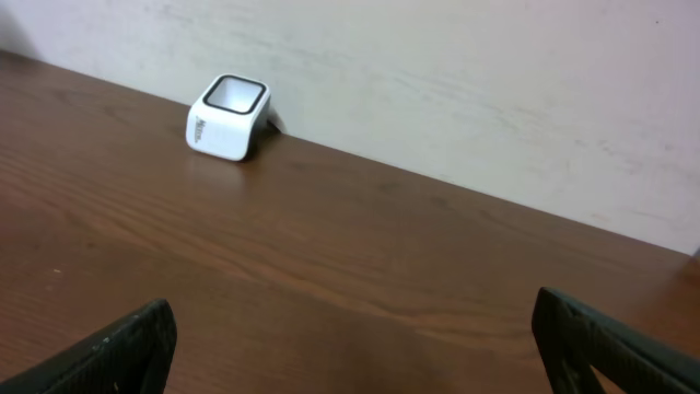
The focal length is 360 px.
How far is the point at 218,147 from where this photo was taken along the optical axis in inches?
19.27

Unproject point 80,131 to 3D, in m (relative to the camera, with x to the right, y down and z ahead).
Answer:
(-0.356, -0.085, 0.470)

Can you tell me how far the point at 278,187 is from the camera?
1.548 ft

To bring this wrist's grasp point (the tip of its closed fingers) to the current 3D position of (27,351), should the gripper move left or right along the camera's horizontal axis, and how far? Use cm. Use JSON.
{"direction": "left", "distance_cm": 20.5}

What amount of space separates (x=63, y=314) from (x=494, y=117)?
56.9 cm

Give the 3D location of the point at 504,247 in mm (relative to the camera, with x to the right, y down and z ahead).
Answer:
(214, 71, 479)

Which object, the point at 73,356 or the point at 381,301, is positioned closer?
the point at 73,356

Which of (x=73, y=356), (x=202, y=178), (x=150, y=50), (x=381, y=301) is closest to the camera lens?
(x=73, y=356)

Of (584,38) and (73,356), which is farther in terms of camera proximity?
(584,38)

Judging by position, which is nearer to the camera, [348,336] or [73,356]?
[73,356]

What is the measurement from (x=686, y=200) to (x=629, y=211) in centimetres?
7.8

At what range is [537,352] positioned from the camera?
1.087ft

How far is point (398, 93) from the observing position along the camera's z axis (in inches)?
22.15

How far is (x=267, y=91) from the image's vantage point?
532 mm

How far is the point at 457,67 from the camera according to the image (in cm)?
53.0

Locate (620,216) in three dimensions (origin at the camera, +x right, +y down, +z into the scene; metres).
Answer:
(0.463, 0.035, 0.594)

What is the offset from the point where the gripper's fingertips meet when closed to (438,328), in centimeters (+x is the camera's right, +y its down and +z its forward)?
(8.5, 8.9, 23.3)

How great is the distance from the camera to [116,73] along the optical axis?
633 mm

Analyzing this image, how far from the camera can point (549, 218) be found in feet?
1.942

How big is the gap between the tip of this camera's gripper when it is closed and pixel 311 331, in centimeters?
21.5

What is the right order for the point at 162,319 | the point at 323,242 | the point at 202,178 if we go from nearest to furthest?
the point at 162,319 → the point at 323,242 → the point at 202,178

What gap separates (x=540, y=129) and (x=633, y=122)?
12.8cm

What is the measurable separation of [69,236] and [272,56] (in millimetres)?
388

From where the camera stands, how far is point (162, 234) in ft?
1.131

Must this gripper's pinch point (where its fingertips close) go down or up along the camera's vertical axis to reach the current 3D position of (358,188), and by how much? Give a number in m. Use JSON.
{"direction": "up", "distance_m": 0.045}

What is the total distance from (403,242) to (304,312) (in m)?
0.171

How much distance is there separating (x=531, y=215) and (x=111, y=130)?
65.4 cm
